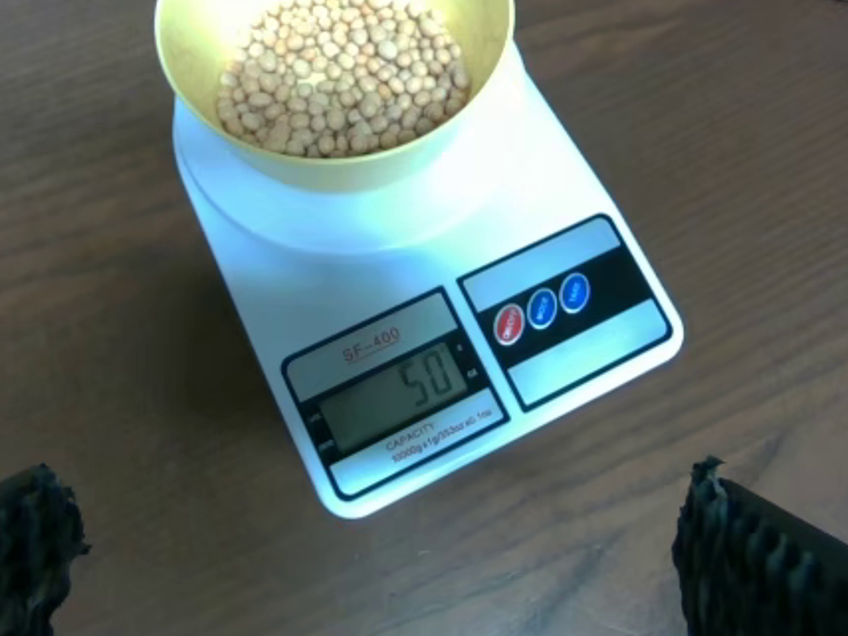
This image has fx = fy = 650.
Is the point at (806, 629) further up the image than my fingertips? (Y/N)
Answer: N
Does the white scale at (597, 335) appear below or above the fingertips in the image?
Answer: above
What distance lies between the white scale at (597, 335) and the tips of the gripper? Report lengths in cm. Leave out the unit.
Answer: 17.0
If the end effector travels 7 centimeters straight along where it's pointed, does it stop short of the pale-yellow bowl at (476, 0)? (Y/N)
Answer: Y
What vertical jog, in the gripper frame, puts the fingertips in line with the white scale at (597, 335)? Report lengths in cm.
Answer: 5.1 down
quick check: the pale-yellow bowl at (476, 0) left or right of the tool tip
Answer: right
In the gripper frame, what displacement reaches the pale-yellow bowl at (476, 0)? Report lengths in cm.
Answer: 3.4 right, then 6.3 up, then 18.4 forward
